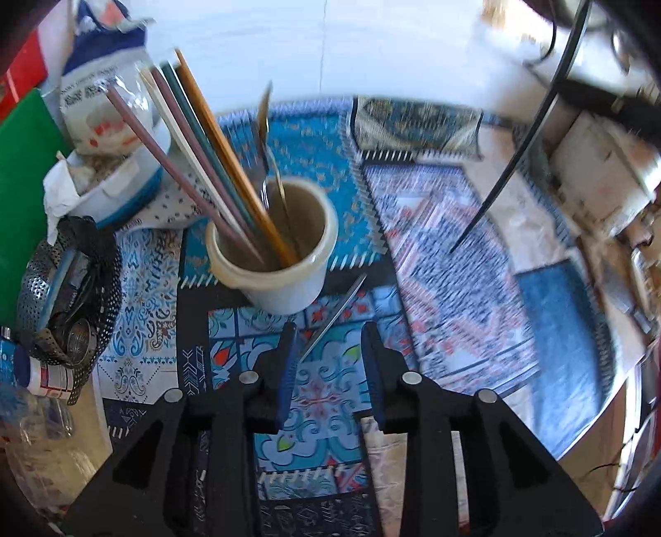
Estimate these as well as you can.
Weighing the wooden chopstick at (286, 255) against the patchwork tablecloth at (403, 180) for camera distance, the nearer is the wooden chopstick.
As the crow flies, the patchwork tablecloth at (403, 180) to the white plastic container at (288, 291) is 9.2 in.
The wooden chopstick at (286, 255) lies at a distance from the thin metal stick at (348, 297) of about 3.1 in.
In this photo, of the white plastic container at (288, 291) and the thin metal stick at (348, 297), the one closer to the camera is the white plastic container.
